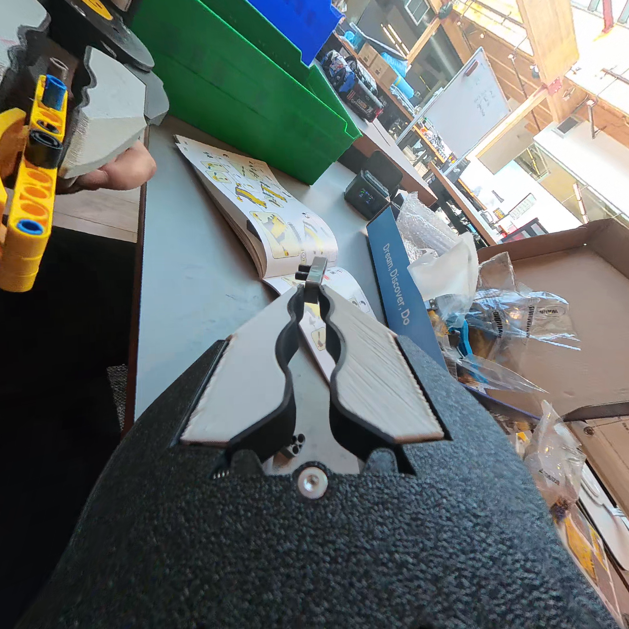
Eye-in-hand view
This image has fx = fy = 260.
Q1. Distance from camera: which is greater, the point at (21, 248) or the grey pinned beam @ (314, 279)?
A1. The grey pinned beam @ (314, 279)

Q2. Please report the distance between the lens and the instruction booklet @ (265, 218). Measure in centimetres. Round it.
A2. 25cm

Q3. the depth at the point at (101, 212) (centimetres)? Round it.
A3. 95cm

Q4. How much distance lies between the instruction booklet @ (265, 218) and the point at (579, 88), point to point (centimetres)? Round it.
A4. 790cm

